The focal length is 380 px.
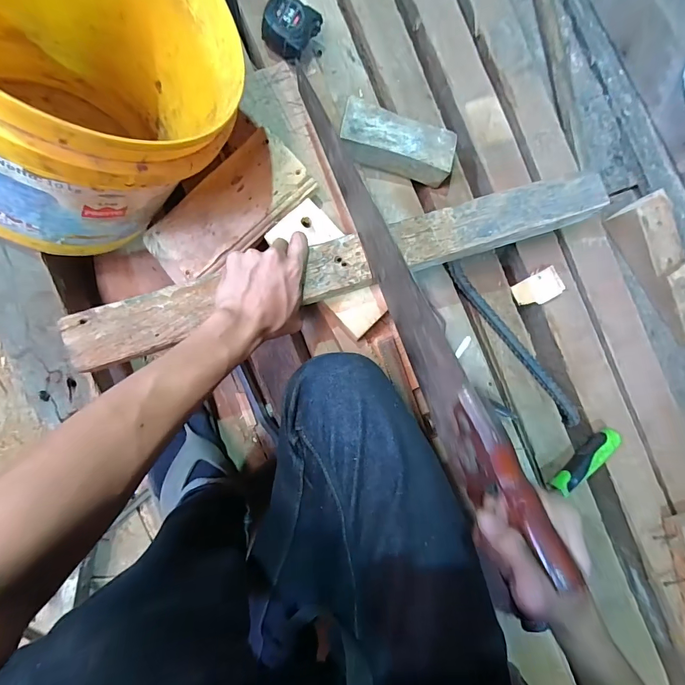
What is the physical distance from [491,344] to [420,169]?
0.893ft

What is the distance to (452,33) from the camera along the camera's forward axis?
1.960ft

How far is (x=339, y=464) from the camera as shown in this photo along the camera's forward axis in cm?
36.9

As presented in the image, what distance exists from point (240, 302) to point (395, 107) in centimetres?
42.1

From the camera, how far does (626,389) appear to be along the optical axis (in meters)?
0.580

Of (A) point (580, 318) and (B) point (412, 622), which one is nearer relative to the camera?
(B) point (412, 622)

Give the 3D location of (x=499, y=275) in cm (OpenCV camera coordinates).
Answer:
(23.6, -10.0, 56.6)

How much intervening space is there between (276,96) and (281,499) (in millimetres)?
508

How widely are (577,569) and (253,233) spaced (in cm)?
45.2

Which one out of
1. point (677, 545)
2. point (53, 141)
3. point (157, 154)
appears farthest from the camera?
point (677, 545)

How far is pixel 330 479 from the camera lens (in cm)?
37.0

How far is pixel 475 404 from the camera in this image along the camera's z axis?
11.65 inches

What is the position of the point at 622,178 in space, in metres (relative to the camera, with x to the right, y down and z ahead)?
(0.572, -0.334, 0.767)

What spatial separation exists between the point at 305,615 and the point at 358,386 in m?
0.261

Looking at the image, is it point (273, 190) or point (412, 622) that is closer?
point (412, 622)

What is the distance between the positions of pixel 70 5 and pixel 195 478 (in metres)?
0.562

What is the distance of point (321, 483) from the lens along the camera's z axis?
1.233ft

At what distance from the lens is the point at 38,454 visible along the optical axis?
22.4cm

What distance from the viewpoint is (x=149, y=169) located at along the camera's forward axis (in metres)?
0.314

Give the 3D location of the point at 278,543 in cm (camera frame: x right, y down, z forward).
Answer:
(-7.0, 21.9, 40.8)

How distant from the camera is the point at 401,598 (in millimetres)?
340

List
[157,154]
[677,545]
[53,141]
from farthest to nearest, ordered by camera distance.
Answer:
[677,545] > [157,154] > [53,141]

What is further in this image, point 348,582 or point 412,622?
point 348,582
